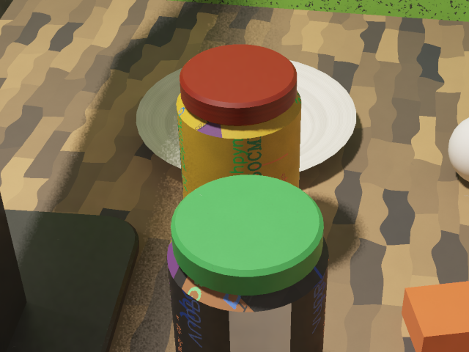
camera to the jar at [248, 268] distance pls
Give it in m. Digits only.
0.362
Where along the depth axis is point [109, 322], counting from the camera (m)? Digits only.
0.502
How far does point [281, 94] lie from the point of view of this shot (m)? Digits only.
0.470
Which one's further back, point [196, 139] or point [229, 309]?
point [196, 139]
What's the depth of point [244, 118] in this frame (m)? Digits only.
0.467
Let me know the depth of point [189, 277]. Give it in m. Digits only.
0.381
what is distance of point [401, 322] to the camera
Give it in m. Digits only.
0.510
